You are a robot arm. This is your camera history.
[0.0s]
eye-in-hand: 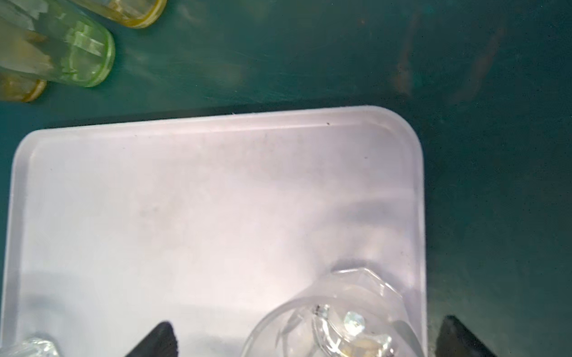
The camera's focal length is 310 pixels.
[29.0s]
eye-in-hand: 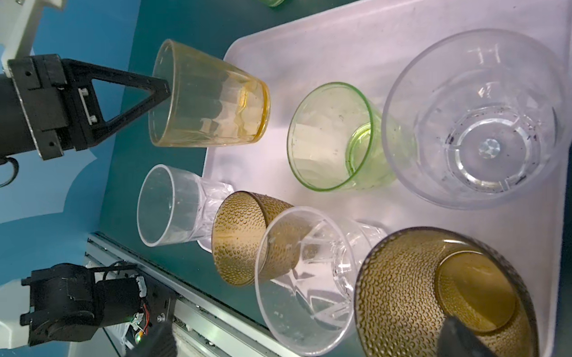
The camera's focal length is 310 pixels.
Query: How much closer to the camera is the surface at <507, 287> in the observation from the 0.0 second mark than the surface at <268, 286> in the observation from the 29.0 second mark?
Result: 5.0 cm
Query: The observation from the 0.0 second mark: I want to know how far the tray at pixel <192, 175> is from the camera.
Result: 25.6 cm
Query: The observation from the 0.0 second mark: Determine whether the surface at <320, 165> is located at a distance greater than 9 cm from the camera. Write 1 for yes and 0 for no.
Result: 1
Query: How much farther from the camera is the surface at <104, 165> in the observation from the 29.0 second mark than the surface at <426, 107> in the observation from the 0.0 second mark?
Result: 54.5 cm
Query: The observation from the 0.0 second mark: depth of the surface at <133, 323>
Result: 27.1 cm
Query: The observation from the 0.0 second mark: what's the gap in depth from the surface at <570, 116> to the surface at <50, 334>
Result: 13.5 cm
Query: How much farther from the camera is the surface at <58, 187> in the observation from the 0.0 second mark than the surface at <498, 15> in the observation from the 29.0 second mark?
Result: 9.4 cm
